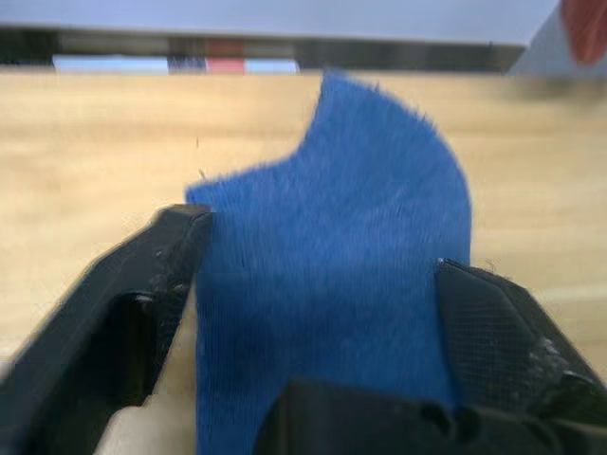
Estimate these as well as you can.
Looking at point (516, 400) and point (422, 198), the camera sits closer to point (516, 400).
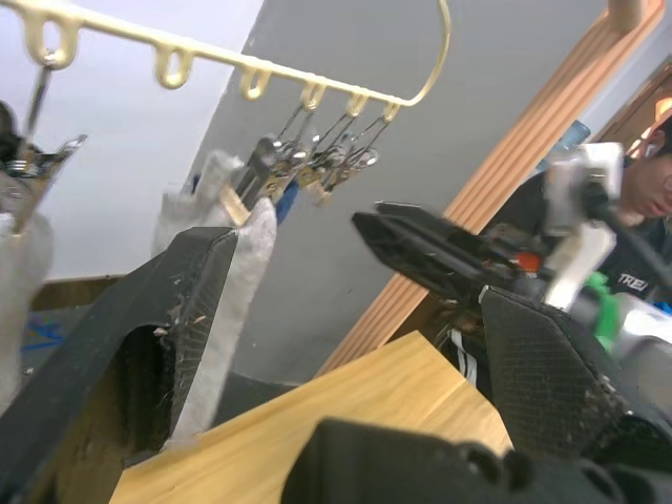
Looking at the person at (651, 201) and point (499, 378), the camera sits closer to point (499, 378).
